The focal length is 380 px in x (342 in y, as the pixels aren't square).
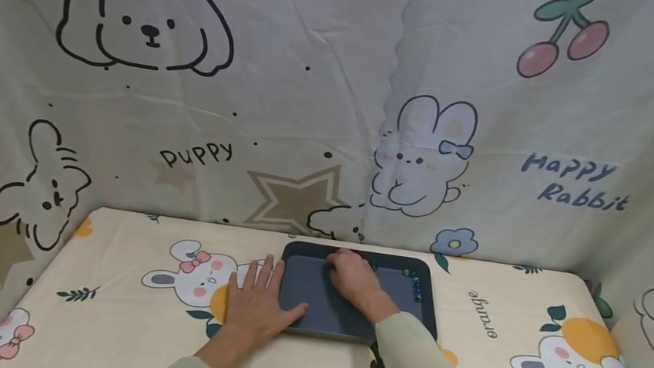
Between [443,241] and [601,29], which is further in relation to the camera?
[443,241]

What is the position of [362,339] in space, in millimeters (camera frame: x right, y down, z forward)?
(57, 274, 588)

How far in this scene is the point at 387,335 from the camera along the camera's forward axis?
1.571 ft

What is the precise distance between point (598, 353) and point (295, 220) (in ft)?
1.899

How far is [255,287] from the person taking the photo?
597 mm

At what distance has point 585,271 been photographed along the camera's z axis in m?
0.771

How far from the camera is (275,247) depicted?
2.411 feet

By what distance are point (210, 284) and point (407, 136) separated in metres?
0.431

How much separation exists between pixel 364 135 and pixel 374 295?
0.890 ft

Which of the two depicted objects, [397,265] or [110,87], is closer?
[110,87]

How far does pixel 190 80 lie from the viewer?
0.564m

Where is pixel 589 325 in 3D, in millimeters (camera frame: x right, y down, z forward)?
(466, 280, 672)

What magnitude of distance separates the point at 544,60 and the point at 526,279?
464 millimetres

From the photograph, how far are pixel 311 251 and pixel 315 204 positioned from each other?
0.101 metres

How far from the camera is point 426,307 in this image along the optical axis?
640 millimetres

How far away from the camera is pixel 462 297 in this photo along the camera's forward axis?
2.280 ft

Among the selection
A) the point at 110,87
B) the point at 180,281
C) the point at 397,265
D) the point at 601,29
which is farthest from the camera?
the point at 397,265

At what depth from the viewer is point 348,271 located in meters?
0.595

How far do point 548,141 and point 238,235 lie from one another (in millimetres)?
573

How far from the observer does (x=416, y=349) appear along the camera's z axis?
0.434 m

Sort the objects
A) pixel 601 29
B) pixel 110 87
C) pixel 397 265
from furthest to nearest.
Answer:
pixel 397 265, pixel 110 87, pixel 601 29

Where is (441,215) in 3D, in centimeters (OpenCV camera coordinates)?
(21.4, 6.6, 71.4)
